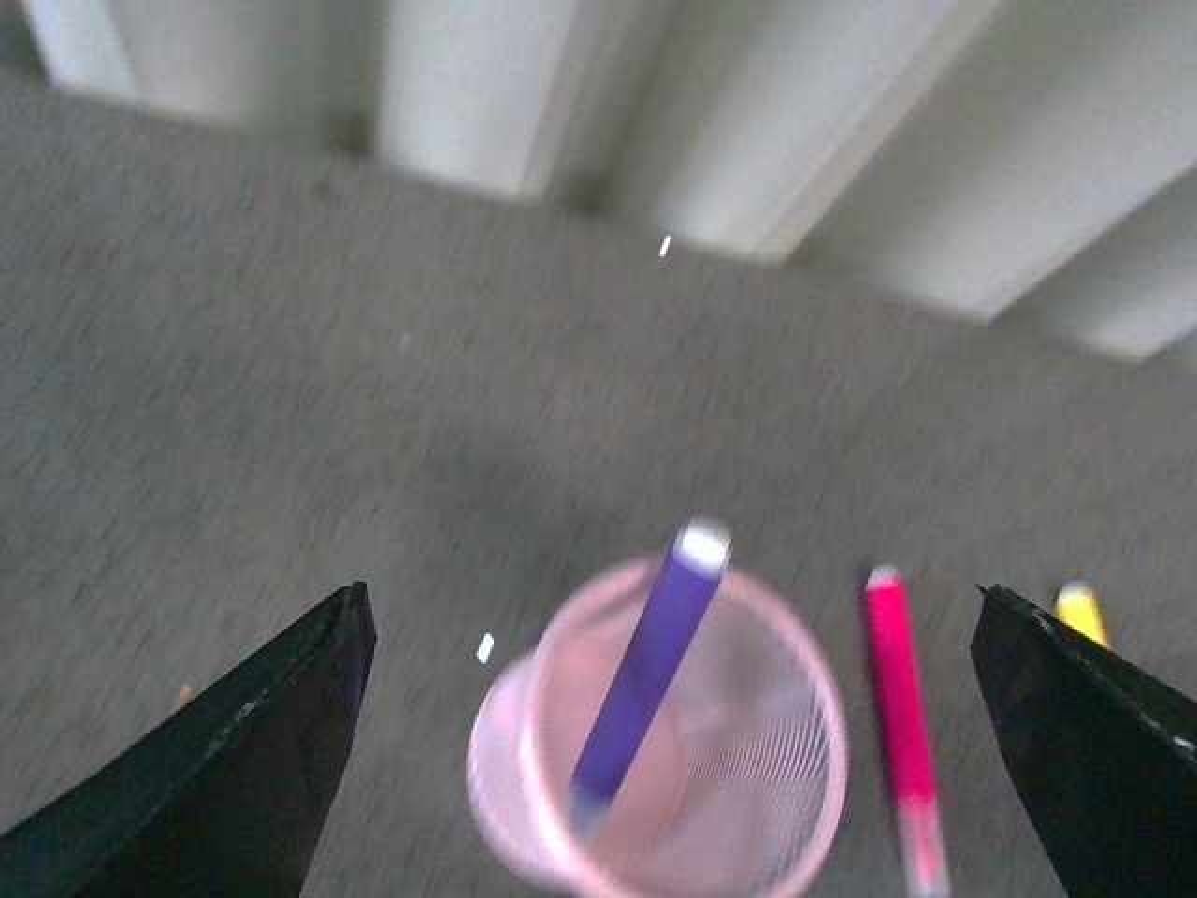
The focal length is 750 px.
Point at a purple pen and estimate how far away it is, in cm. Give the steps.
Location: (696, 562)
Opposite edges: (620, 667), (666, 689)
Size in pixels = √((666 - 620)² + (689 - 667)²) = 51 px
True size ≈ 1.3 cm
Depth = focal length · true size / size in pixels = 750 · 1.3 / 51 = 19.1 cm
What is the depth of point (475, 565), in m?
0.288
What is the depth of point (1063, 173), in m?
0.373
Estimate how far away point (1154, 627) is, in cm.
39.9
